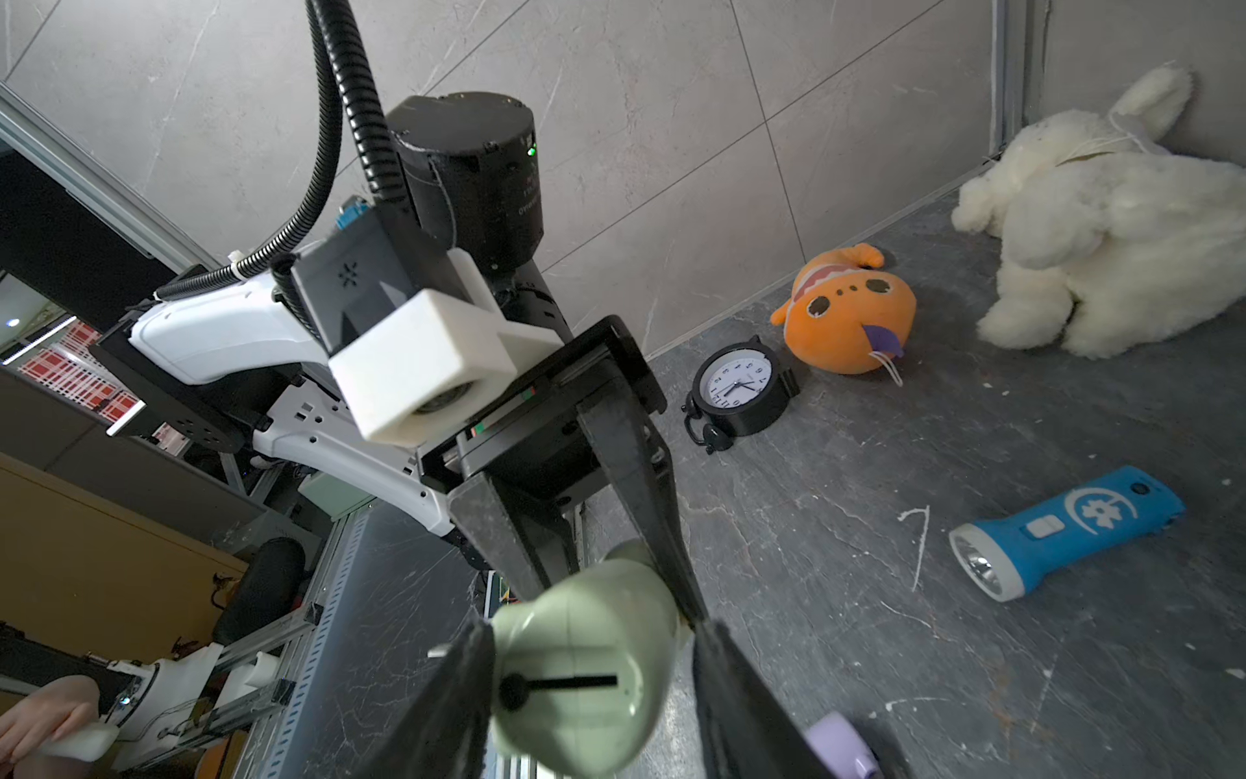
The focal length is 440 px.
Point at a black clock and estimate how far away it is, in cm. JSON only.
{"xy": [742, 393], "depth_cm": 49.9}
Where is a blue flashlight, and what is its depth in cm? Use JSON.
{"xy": [1014, 550], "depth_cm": 28.3}
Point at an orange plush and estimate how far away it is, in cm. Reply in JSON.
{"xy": [845, 317], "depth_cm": 41.5}
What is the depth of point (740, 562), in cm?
41.7
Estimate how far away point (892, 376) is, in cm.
44.5
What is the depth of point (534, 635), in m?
0.089
